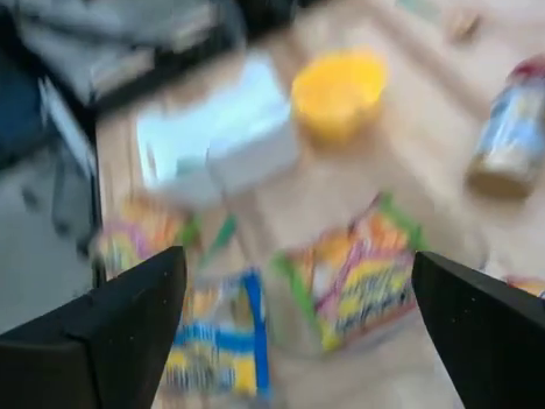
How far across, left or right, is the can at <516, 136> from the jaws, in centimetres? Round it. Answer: 22 to the right
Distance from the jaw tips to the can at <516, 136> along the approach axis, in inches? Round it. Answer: 10
